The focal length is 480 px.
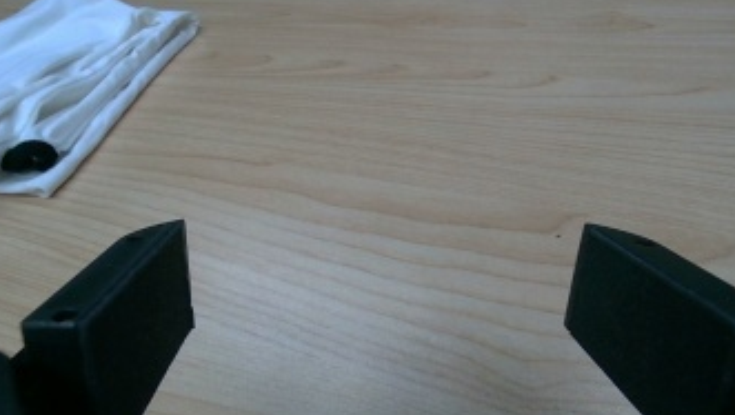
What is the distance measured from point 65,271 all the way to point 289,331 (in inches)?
4.12

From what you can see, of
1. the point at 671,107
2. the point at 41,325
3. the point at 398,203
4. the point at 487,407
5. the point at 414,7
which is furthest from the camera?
the point at 414,7

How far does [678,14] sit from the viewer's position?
0.286 metres

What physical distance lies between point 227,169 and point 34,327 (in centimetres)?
17.5

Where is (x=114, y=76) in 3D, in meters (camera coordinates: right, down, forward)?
(-0.152, -0.079, 0.279)

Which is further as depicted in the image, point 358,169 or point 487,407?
point 358,169

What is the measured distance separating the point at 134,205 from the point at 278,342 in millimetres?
108

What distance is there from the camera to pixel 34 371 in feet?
0.199

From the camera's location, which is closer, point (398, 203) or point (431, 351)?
point (431, 351)

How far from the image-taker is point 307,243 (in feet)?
0.628

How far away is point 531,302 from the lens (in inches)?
6.43

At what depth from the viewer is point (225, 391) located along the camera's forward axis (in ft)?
0.491

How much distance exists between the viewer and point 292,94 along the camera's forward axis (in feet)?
0.891

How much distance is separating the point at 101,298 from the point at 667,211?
191 mm

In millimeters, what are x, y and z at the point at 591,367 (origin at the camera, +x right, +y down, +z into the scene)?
(66, 47, 146)

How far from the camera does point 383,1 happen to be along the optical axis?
0.345 metres

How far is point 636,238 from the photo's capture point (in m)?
0.092

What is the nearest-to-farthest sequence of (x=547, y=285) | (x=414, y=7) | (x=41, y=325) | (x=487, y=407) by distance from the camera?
1. (x=41, y=325)
2. (x=487, y=407)
3. (x=547, y=285)
4. (x=414, y=7)

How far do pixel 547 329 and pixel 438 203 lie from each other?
66mm

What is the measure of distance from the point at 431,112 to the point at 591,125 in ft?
0.238

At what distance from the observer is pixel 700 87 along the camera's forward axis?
236mm

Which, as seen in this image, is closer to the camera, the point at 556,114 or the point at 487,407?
the point at 487,407

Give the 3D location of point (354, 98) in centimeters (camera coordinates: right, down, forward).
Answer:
(-0.8, -5.9, 26.1)
